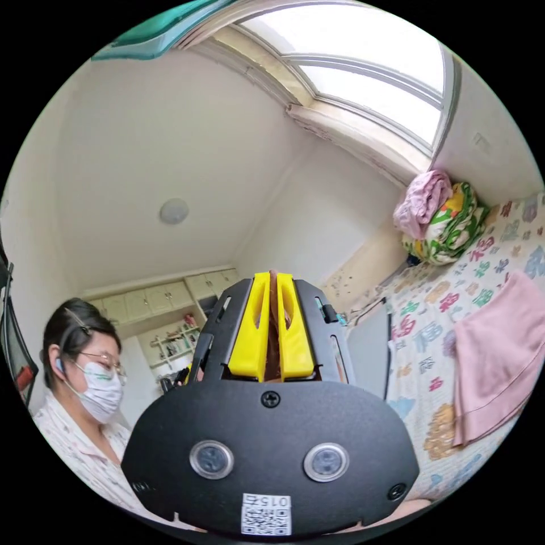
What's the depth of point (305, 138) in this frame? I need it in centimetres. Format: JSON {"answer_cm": 249}
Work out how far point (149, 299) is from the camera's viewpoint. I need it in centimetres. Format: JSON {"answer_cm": 292}
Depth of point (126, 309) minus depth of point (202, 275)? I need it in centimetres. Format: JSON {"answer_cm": -145}
